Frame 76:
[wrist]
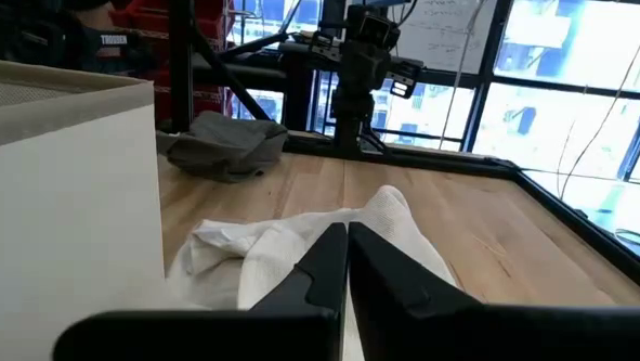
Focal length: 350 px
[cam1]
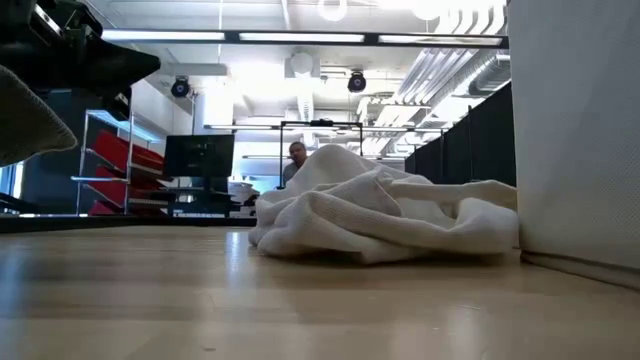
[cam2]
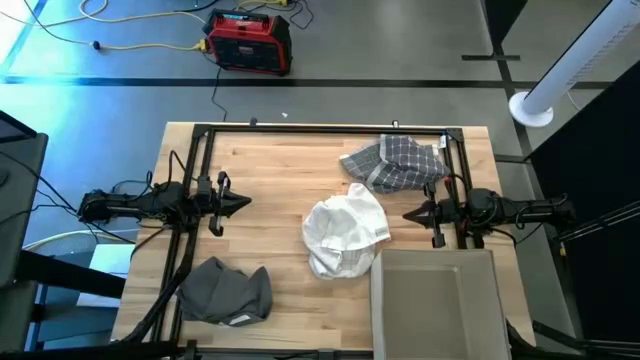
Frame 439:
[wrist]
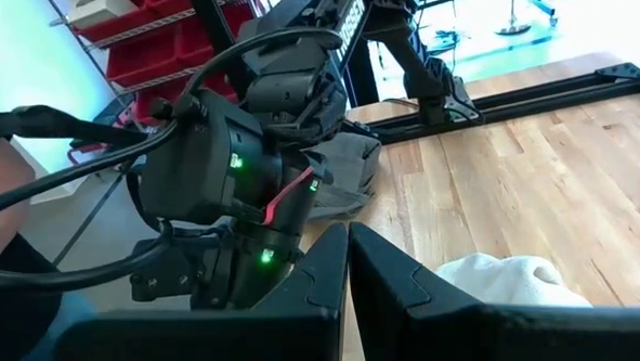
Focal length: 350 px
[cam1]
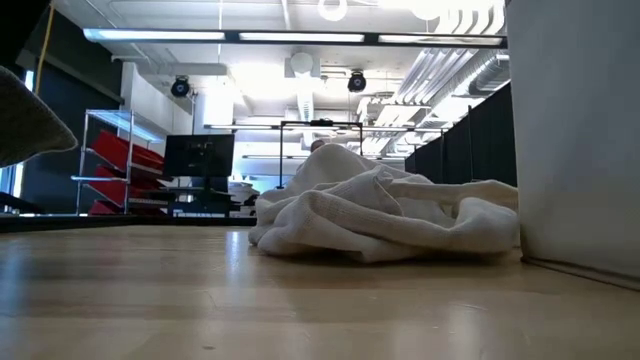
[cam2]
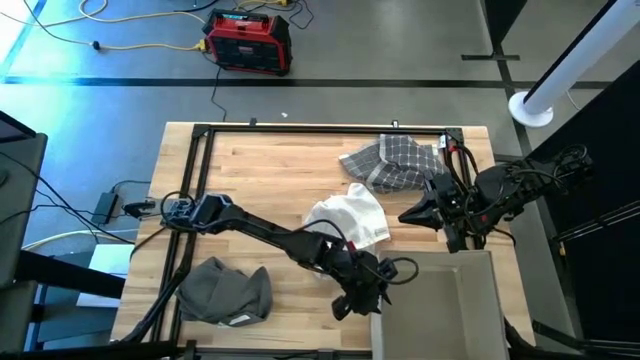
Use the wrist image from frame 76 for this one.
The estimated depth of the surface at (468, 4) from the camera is 186 centimeters.
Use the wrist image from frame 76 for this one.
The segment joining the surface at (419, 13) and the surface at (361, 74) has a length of 166 centimeters.
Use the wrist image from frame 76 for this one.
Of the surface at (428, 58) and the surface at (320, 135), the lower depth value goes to the surface at (320, 135).
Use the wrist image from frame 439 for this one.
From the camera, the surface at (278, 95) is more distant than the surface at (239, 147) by 5 centimeters.
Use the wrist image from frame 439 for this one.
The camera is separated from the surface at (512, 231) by 52 centimeters.
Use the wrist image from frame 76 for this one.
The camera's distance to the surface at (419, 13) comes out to 193 centimeters.
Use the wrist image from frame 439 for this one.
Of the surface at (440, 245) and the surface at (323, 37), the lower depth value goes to the surface at (323, 37).
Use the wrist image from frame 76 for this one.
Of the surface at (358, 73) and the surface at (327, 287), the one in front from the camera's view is the surface at (327, 287).
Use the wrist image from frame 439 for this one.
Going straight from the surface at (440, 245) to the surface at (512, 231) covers 11 centimeters.
